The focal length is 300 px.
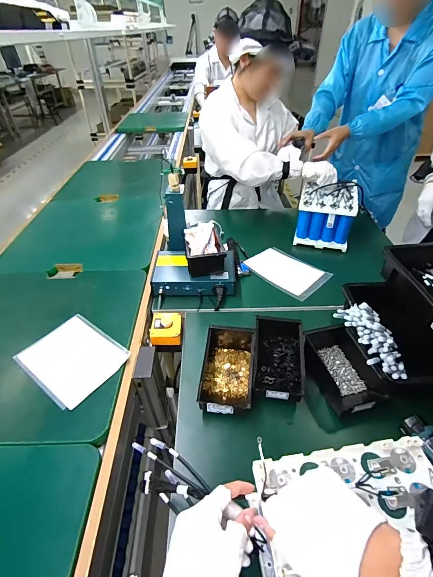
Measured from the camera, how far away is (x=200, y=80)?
214.6 centimetres

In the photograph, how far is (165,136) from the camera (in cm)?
256.5

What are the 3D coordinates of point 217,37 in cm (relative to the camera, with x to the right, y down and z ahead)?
(1.0, -168.8, 205.3)

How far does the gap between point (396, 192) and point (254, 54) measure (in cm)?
82.8

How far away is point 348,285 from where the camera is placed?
0.77 meters

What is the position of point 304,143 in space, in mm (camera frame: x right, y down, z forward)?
(319, -525, 1103)

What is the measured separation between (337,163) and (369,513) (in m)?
1.45

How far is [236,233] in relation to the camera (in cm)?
108.9

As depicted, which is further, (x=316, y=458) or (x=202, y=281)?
(x=202, y=281)

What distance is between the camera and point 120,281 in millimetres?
829

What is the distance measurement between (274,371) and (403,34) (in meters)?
1.25

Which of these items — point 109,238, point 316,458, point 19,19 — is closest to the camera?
point 316,458

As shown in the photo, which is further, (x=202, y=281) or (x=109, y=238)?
(x=109, y=238)

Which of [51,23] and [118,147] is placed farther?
[118,147]

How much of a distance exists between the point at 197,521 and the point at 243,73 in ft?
3.99

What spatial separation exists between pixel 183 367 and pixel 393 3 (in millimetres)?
1362

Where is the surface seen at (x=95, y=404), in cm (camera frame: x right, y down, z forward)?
(-23.1, 22.2, 58.2)

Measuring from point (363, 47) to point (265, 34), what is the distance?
503 millimetres

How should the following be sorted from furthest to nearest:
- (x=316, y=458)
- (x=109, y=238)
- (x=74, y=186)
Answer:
(x=109, y=238) > (x=74, y=186) > (x=316, y=458)

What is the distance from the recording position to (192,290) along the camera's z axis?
32.40 inches

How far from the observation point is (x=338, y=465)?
40.0cm

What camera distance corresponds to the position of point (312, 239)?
3.348ft

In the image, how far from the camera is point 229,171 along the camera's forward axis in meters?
1.04
